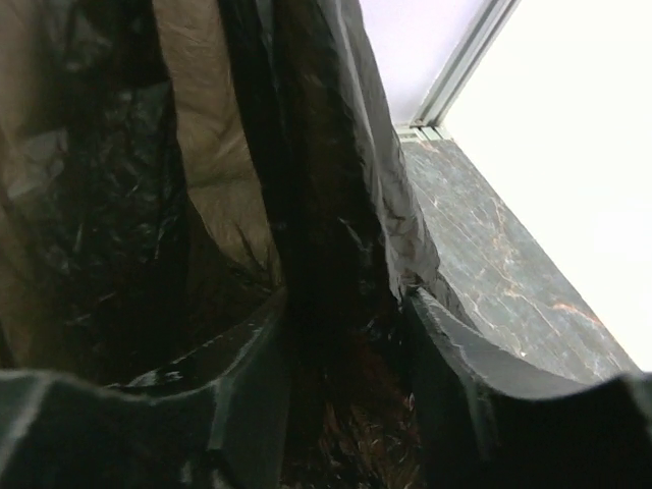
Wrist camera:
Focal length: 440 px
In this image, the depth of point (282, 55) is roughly 107 mm.
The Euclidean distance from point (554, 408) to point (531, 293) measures 496 mm.
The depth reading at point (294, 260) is 126 mm.
